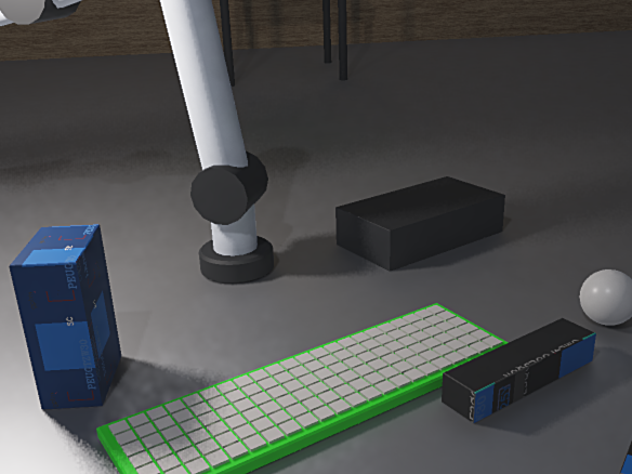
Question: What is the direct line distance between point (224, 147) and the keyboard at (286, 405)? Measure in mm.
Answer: 388 mm

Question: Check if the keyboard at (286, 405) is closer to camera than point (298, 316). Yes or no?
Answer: Yes

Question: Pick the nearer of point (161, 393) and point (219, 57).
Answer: Point (161, 393)

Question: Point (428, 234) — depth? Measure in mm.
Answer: 1046 mm

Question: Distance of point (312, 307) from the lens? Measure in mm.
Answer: 929 mm

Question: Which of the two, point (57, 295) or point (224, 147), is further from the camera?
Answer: Point (224, 147)

